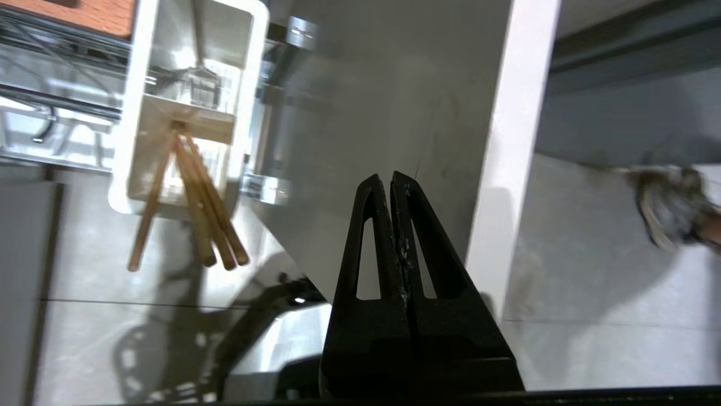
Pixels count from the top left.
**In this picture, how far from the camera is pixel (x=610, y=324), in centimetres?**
About 130.7 centimetres

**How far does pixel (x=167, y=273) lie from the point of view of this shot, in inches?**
About 30.8 inches

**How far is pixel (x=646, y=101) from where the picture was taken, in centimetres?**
About 63.3 centimetres

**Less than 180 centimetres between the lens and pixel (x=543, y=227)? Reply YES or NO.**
YES

